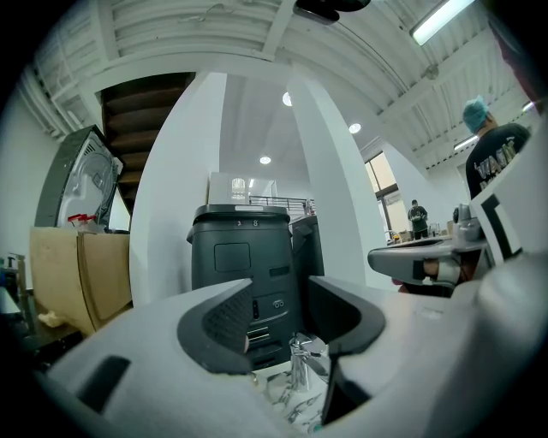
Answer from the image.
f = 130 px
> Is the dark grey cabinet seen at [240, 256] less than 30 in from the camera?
Yep.
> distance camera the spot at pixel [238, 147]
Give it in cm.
494.1 cm.
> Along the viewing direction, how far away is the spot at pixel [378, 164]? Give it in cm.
483.0 cm.
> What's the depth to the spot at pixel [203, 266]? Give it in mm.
510 mm.
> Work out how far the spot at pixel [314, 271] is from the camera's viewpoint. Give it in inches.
33.9 in.
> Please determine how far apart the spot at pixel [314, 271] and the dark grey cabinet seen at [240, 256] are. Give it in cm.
56.5 cm.
